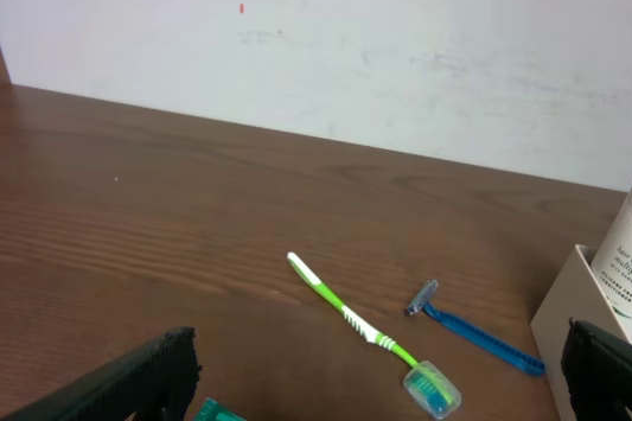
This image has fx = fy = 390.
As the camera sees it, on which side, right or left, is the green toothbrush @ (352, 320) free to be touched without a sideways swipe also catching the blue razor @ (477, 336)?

left

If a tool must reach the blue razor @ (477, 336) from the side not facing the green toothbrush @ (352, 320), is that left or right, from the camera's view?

right

